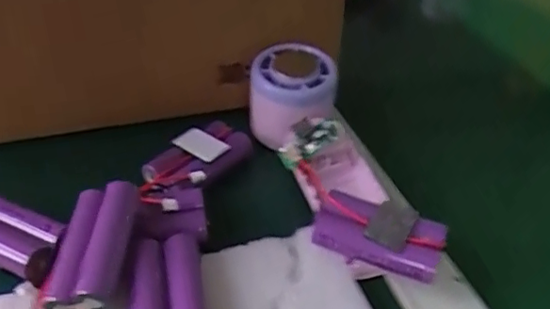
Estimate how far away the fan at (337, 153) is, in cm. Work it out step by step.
Opposite edges: (267, 47), (426, 283)
Actual size ≈ 17.2 cm
Size in the image = √((426 − 267)² + (283 − 47)²) = 285 px
Focal length ≈ 580 px
Depth = focal length × actual size / size in the image = 580 × 17.2 / 285 = 35.0 cm
